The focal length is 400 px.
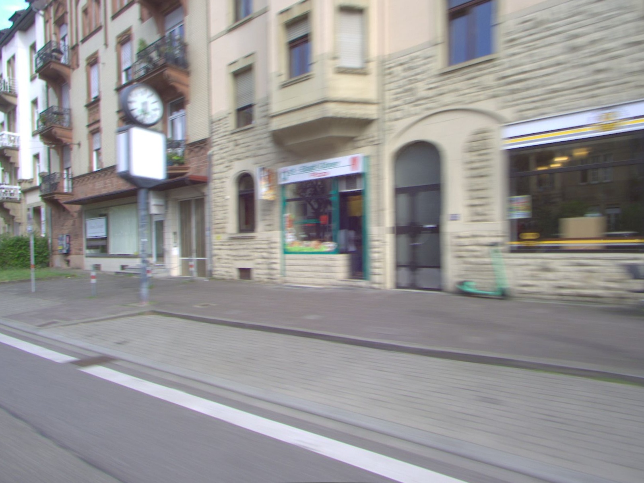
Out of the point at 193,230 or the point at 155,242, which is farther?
the point at 155,242

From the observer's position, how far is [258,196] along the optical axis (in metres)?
13.3

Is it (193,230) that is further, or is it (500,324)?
(193,230)

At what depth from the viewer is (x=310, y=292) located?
1036cm

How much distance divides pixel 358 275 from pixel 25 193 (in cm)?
2666

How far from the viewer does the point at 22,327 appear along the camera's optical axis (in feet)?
26.4

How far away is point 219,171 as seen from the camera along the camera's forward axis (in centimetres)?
1454

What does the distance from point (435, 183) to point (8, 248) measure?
24.8 meters

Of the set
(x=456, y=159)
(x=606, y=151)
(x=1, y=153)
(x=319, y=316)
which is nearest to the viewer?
(x=319, y=316)

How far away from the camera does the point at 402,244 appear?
34.0 feet

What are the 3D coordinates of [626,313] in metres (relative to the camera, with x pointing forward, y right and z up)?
(6.52, 5.09, -1.15)

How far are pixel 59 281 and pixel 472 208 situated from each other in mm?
15409

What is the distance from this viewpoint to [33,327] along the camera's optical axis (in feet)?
26.4

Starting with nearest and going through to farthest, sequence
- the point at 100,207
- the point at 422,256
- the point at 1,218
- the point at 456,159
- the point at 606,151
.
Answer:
the point at 456,159
the point at 422,256
the point at 606,151
the point at 100,207
the point at 1,218

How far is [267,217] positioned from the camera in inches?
511

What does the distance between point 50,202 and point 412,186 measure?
22.9 m

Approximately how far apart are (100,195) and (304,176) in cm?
1209

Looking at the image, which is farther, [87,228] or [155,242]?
[87,228]

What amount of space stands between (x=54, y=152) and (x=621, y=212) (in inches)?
1145

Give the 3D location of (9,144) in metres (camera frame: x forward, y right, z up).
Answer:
(29.51, -23.05, 6.85)

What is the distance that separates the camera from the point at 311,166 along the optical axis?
37.9ft

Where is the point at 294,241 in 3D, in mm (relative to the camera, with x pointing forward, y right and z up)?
(12113, -830, -14)

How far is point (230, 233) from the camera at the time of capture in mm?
14157
